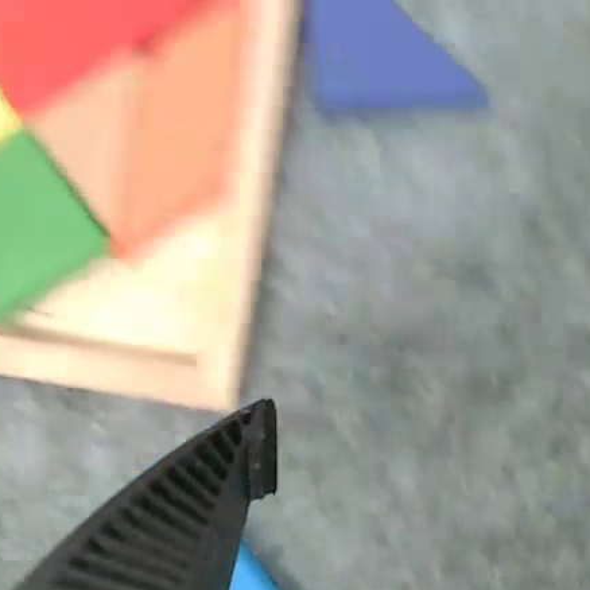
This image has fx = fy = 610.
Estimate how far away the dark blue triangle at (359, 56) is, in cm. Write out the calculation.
Physical size ≈ 4.3 cm
Edges: (305, 56), (454, 56)
Size in pixels = 454 - 305 = 149 px
Depth = focal length × physical size / size in pixels = 610 × 4.3 / 149 = 17.6 cm
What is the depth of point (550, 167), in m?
0.184
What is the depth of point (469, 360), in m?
0.184
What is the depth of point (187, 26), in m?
0.173
